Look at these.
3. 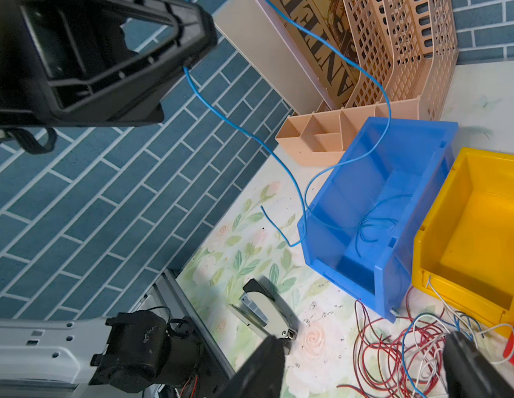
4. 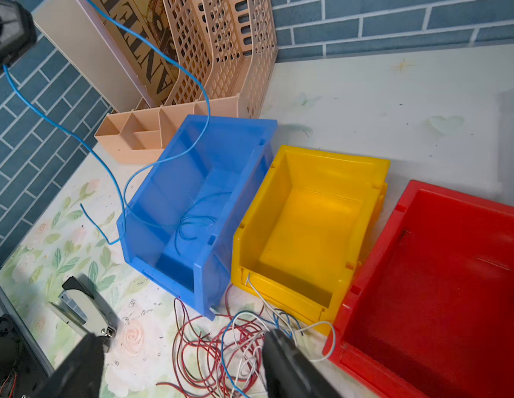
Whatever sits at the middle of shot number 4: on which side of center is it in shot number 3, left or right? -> Right.
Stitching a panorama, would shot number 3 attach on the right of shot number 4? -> No.
